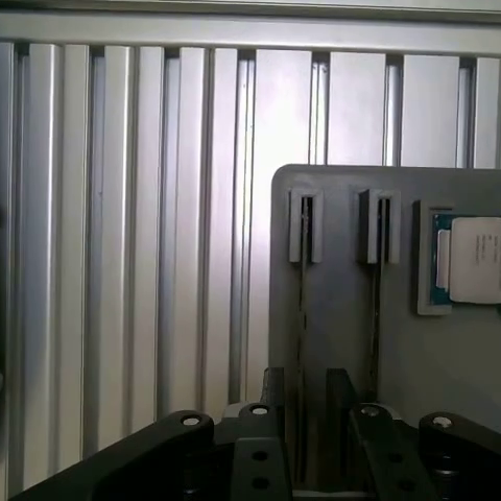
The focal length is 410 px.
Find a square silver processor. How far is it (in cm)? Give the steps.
Location: (487, 245)
Endpoints: (489, 217), (489, 303)
Span in pixels = 303 - 217 = 86 px
Physical span: about 4.2 cm
Depth = focal length * physical span / span in pixels = 410 * 4.2 / 86 = 20.0 cm
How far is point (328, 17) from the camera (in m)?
0.227
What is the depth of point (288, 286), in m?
0.214
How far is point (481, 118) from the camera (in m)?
0.221
